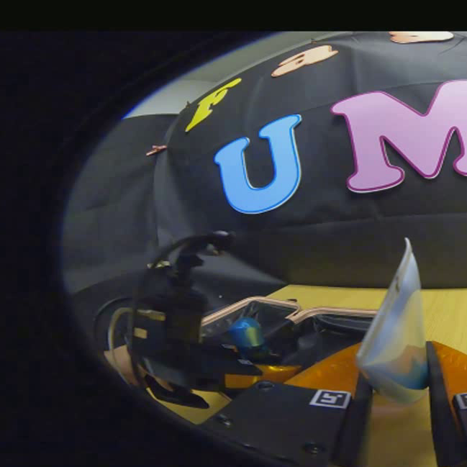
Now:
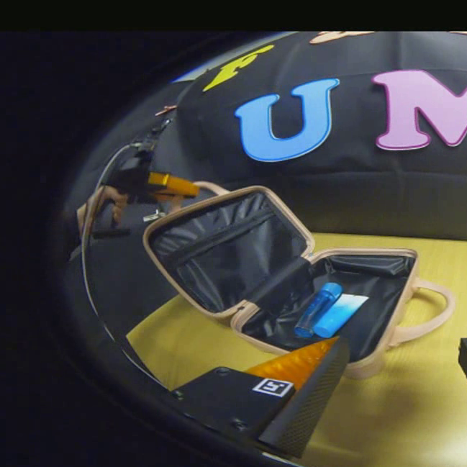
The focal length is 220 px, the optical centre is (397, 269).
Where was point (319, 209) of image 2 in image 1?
[309, 265]
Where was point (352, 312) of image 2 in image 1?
hidden
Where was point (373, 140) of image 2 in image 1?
[344, 183]
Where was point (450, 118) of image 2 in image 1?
[422, 143]
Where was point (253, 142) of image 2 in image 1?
[234, 193]
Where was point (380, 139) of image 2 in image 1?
[350, 181]
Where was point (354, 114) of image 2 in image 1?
[321, 154]
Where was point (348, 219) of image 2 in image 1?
[339, 275]
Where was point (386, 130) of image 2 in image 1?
[354, 169]
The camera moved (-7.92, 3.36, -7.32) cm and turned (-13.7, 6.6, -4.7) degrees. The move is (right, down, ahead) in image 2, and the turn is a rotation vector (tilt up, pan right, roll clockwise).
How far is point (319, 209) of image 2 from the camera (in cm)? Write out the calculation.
Same point in image 1: (309, 265)
Lens distortion: too large to triangulate
Estimated depth ≈ 62.6 cm
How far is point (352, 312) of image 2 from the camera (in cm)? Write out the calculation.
Same point in image 1: hidden, so can't triangulate
Estimated depth ≈ 36.5 cm
